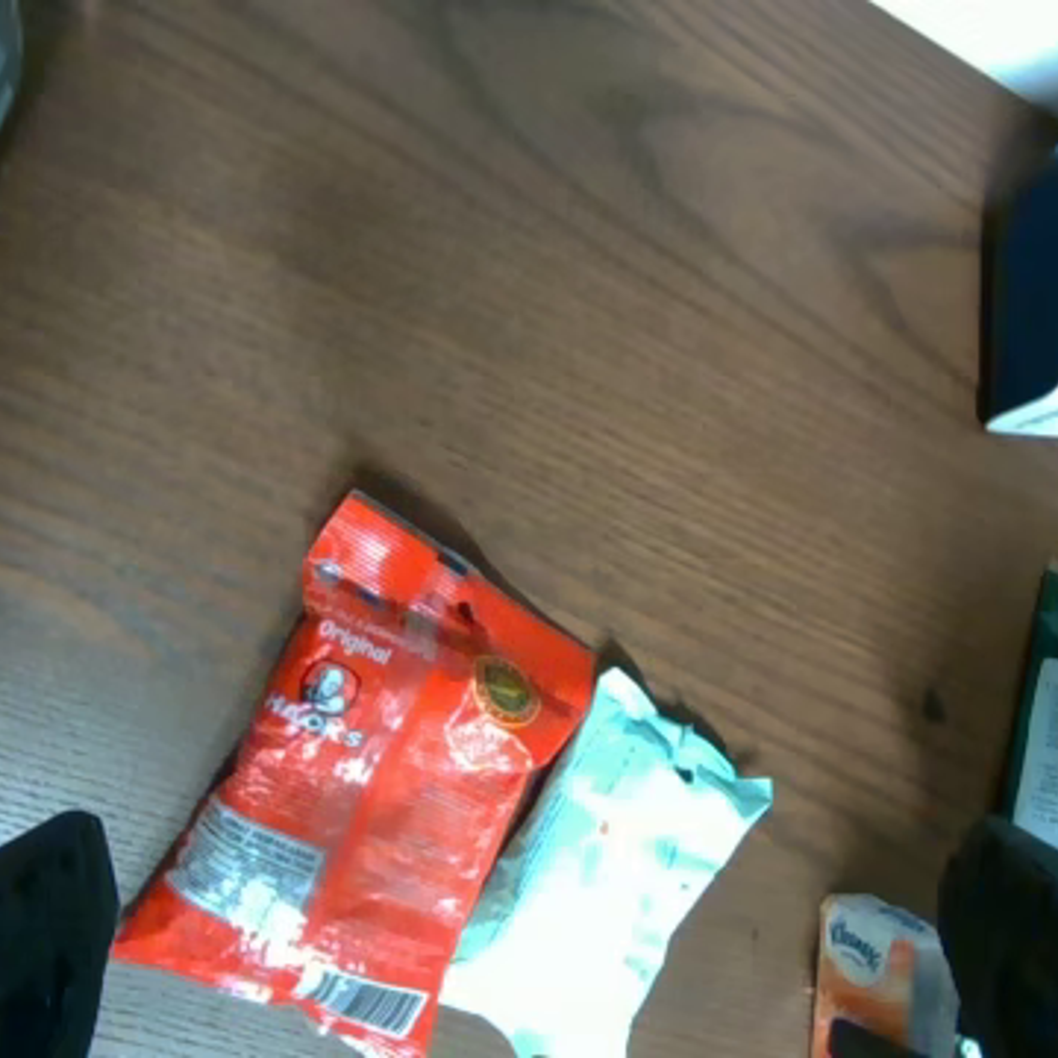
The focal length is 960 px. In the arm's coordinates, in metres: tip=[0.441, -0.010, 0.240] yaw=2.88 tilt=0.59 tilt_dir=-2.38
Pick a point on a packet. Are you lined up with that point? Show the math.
Packet: at (310, 906)
Spot straight below the gripper: (286, 661)
Offset right in the picture ≈ 0.008 m
Offset up in the picture ≈ -0.077 m
Picture right, in the arm's axes = (cos(yaw), sin(yaw)) = (cos(2.88), sin(2.88)) = (-0.966, 0.259)
Picture up, in the arm's axes = (-sin(yaw), cos(yaw)) = (-0.259, -0.966)
Move = offset right × picture right + offset up × picture up = 0.008 × (-0.966, 0.259) + (-0.077) × (-0.259, -0.966) = (0.012, 0.076) m
Target = tip + move = (0.441, -0.010) + (0.012, 0.076) = (0.453, 0.066) m
Length of the move = √(0.012² + 0.076²) = 0.077 m
Lined up (within 0.02 m)? 0.077 ≥ 0.02, so no
